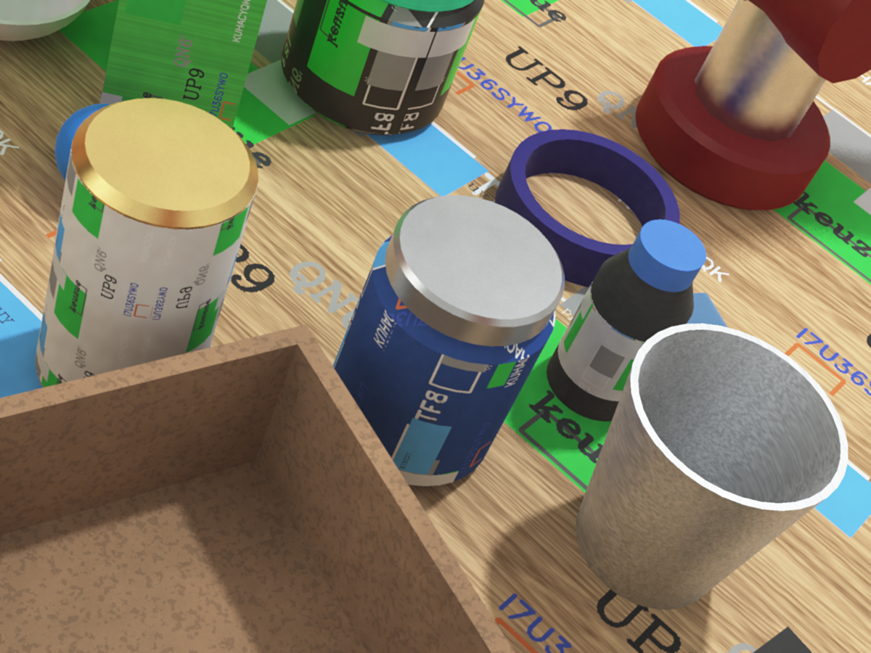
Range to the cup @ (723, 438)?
about 61.8 cm
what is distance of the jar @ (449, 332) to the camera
about 54.1 cm
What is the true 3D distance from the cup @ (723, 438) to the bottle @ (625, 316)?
about 6.6 cm
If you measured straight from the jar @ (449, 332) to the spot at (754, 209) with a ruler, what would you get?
about 32.1 cm
